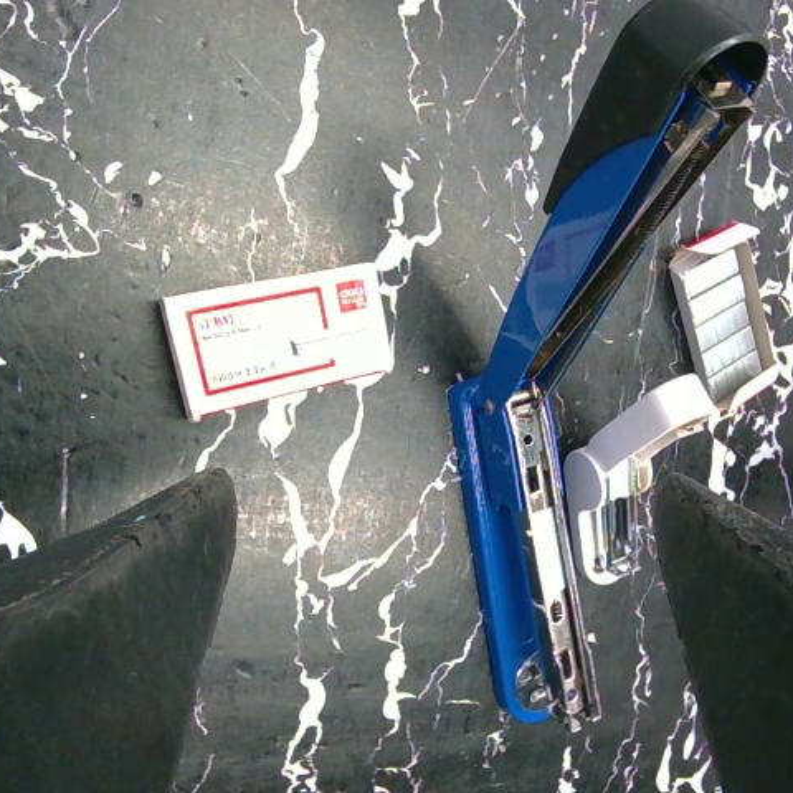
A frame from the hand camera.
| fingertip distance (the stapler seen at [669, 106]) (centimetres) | 9.6 |
